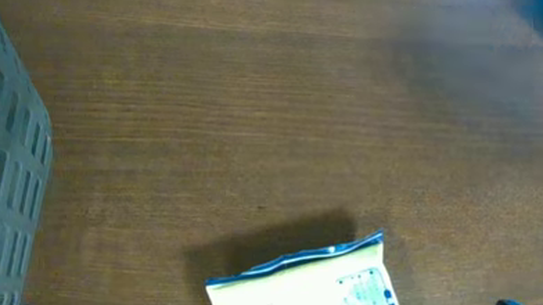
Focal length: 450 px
(1) Need depth of point [125, 35] from the camera.
(1) 31 inches
(2) 16 inches
Solution: 2
(2) Compute the norm of the vector from point [125, 35] to point [292, 218].
(1) 8 inches
(2) 5 inches
Solution: 1
(3) Check whether the distance from the camera to point [292, 218] exceeds 20 inches.
(1) No
(2) Yes
Solution: 1
(4) How much distance separates the camera from point [75, 273]?
(1) 137 inches
(2) 63 inches
(3) 29 inches
(4) 13 inches
Solution: 4
